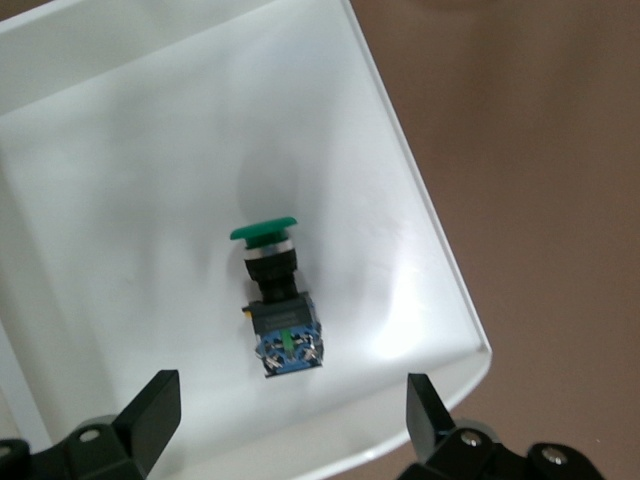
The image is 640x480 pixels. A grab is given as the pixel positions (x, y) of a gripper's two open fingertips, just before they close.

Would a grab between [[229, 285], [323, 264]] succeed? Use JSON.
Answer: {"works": true}

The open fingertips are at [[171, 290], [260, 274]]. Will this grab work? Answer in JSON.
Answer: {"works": false, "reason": "finger_hits_object"}

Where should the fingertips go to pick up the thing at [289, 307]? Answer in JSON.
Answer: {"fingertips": [[232, 303], [319, 281]]}

